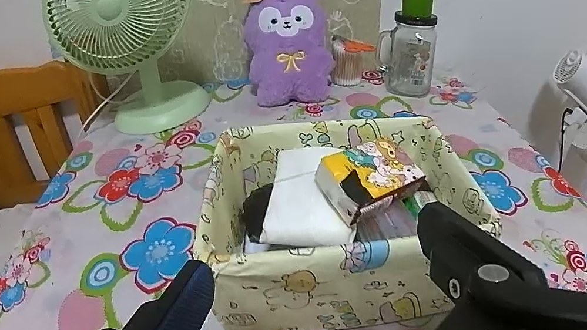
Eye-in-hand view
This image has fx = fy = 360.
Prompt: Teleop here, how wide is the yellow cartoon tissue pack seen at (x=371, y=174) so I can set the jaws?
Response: About 2.0 inches

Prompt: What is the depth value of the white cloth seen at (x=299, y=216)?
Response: About 10.5 inches

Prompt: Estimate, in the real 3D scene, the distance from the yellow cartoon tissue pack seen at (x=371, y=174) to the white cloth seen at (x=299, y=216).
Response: About 2.4 inches

